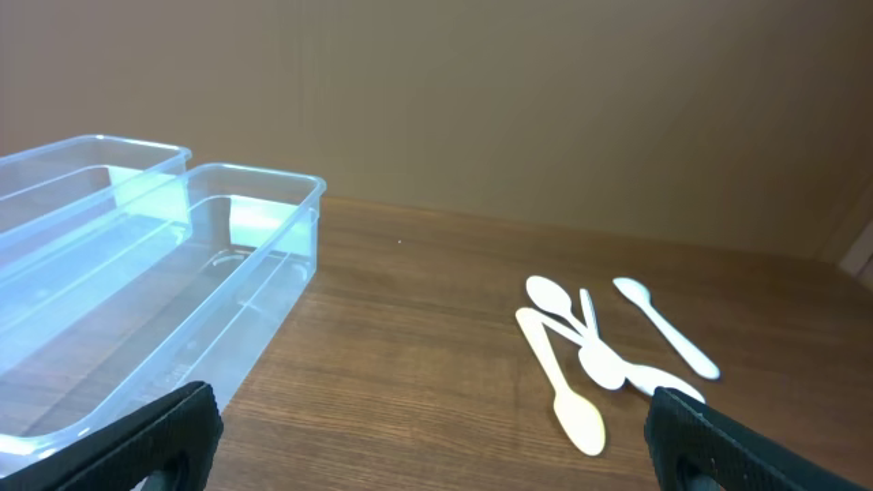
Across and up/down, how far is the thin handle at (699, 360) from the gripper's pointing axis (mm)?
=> You'd move 240 millimetres to the right and 190 millimetres down.
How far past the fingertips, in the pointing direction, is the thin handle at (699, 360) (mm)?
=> Approx. 248 millimetres.
